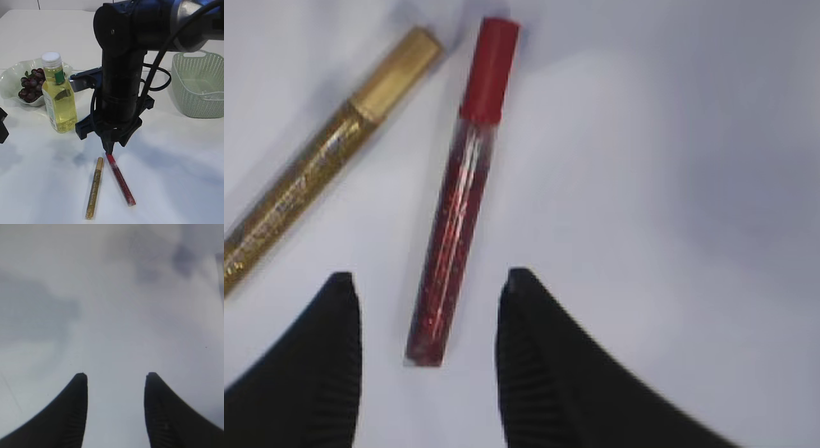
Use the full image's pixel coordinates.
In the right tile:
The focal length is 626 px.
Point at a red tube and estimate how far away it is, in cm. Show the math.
Position in the image: (461, 192)
Edge pixels: (441, 187), (481, 197)
Apparent span = √((481 − 441)² + (197 − 187)²) = 41 px
True span ≈ 1.3 cm
Depth = focal length × true span ÷ apparent span = 626 × 1.3 ÷ 41 = 19.8 cm
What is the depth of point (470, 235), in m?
0.209
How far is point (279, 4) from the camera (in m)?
0.201
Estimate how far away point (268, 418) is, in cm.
7.2
